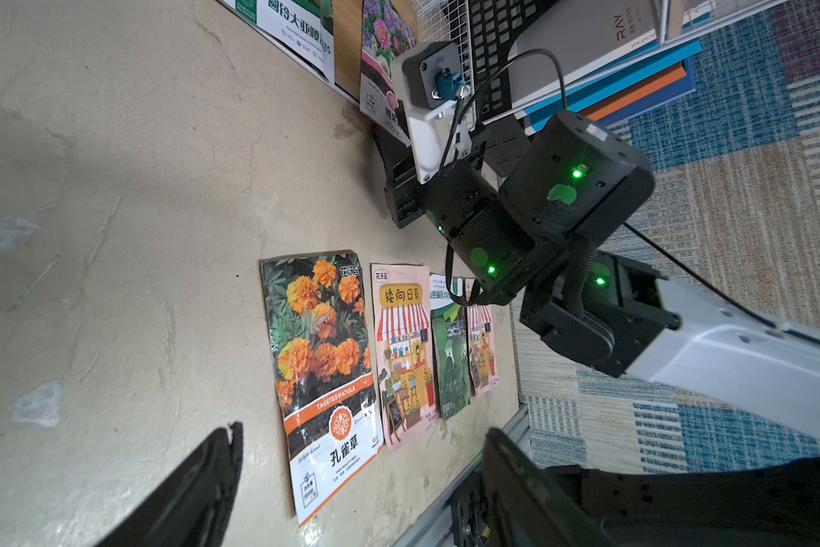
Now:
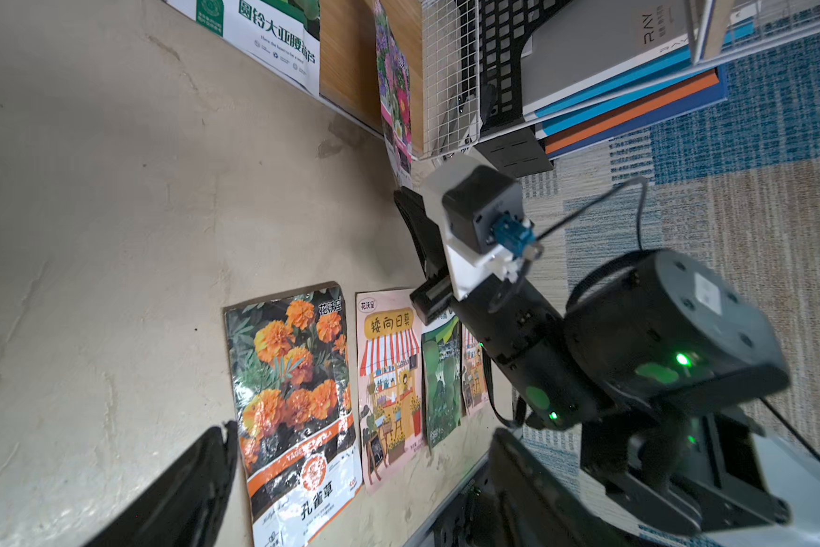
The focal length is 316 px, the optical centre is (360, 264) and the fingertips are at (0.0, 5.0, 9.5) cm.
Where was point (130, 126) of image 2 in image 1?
[182, 94]
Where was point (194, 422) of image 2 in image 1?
[238, 359]
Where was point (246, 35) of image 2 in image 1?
[275, 24]
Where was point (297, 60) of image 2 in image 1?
[316, 49]
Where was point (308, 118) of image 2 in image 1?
[324, 103]
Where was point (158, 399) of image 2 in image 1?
[208, 333]
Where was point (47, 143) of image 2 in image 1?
[120, 100]
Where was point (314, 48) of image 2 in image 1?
[329, 41]
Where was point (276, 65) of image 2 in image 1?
[299, 51]
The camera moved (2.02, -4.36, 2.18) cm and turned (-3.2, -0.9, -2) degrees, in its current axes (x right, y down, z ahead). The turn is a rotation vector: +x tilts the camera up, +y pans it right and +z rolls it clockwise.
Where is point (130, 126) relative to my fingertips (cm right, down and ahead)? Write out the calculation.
In image 1: (182, 94)
Lens distortion: small
With the camera's turn undone = (182, 94) rotated by (3.2, 0.9, 2) degrees = (189, 66)
Disparity in y = 66 - 126 = -60 px
Pixels from centre = 66 - 264 = -198 px
Depth = (focal length * move down - pixels from centre * move ahead) / disparity = (316 * (-4.36) - (-198) * 2.18) / (-60) = (-1377.76 - (-431.64)) / (-60) = -946.12 / (-60) = 15.8 cm
Right of the camera: about -11.5 cm
Down from the camera: about -6.5 cm
Offset = (right, down, depth) - fingertips = (-11.5, -6.5, 15.8) - (0.0, 5.0, 9.5) = (-11.5, -11.5, 6.3) cm
Between the fingers? no
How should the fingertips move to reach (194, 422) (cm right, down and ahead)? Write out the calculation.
In image 1: (238, 359)
Lens distortion: small
With the camera's turn undone = (238, 359) rotated by (3.2, 0.9, 2) degrees = (243, 335)
Disparity in y = 335 - 422 = -87 px
Pixels from centre = 335 - 264 = 71 px
Depth = (focal length * move down - pixels from centre * move ahead) / disparity = (316 * (-4.36) - 71 * 2.18) / (-87) = (-1377.76 - 154.78) / (-87) = -1532.54 / (-87) = 17.6 cm
Right of the camera: about -9.2 cm
Down from the camera: about 8.3 cm
Offset = (right, down, depth) - fingertips = (-9.2, 8.3, 17.6) - (0.0, 5.0, 9.5) = (-9.2, 3.3, 8.1) cm
Between the fingers? no
